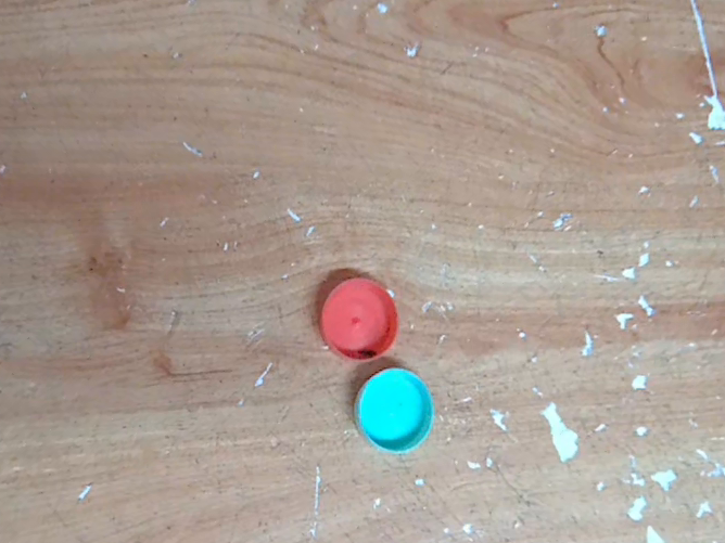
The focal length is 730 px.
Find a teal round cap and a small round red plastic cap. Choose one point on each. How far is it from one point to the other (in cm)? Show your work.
Teal round cap: pixel (397, 410), depth ≈ 24.9 cm
Small round red plastic cap: pixel (360, 320), depth ≈ 25.0 cm
Offset in the image plane ≈ 3.1 cm
Depth offset = 25.0 - 24.9 = 0.1 cm
Distance = √(offset in the image plane² + depth offset²) = √(3.1² + 0.1²) = 3.1 cm
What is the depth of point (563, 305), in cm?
27.0
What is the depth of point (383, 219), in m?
0.259
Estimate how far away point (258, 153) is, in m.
0.252
